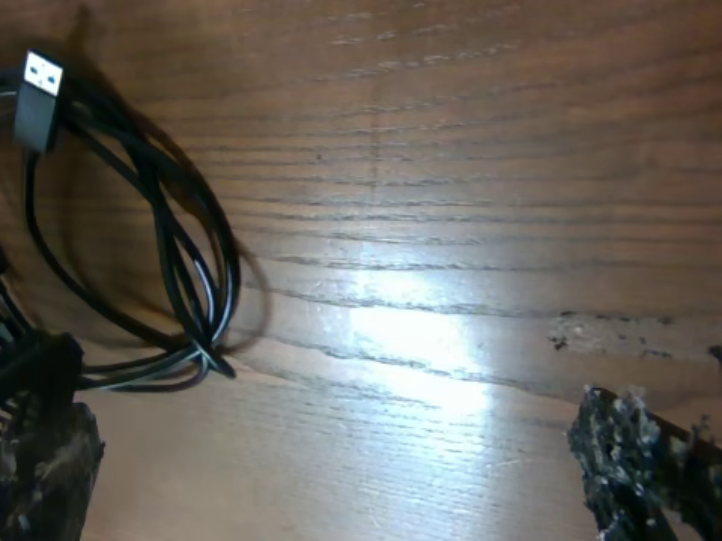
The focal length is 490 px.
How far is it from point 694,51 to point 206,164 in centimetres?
15.5

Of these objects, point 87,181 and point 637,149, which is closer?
point 637,149

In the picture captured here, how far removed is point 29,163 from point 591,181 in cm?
22.7

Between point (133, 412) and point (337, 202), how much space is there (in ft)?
0.62

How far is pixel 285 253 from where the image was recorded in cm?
19.2

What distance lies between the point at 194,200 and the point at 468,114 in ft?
0.36

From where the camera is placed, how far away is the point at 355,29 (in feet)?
0.49

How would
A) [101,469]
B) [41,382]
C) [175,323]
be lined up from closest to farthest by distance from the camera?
[41,382] < [175,323] < [101,469]

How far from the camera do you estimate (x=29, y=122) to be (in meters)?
0.18

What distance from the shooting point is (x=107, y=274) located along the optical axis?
22.7 cm

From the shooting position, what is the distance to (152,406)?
26.3 centimetres

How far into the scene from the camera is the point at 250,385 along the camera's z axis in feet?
0.76

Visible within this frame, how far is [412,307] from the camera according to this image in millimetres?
186

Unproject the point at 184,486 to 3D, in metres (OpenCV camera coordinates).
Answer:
(-0.108, 0.131, 0.289)

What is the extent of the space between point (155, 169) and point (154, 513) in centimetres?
24.4

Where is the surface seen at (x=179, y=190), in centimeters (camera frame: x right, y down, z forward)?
(-7.4, -3.3, 19.3)

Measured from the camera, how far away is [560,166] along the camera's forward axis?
0.493ft

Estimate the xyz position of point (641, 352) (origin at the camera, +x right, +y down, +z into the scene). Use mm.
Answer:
(93, 27, 169)

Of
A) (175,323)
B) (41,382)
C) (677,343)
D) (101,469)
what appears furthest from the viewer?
(101,469)

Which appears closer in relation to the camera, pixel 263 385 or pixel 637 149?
pixel 637 149

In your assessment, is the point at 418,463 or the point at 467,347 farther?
the point at 418,463

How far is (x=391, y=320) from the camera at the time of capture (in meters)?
0.19

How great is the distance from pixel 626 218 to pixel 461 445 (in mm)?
113
